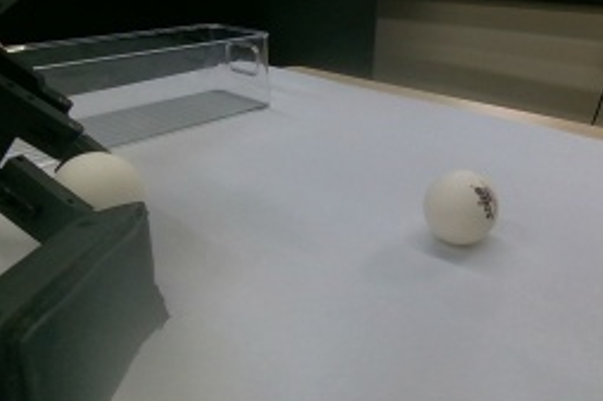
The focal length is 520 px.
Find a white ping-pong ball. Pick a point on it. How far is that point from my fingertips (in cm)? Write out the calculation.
Where the fingertips would meet: pixel (388, 226), depth ≈ 11.2 cm
White ping-pong ball: pixel (461, 205), depth ≈ 26.0 cm
Ahead = object depth − fingertip depth = 26.0 − 11.2 = 14.8 cm
Right of the fingertips ≈ 4.9 cm
Down from the fingertips ≈ 0.0 cm
Total distance = √(ahead² + right² + down²) = √(14.8² + 4.9² + 0.0²) = 15.6 cm
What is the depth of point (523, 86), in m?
1.581
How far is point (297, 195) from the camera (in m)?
0.338
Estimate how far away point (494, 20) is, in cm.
157.9
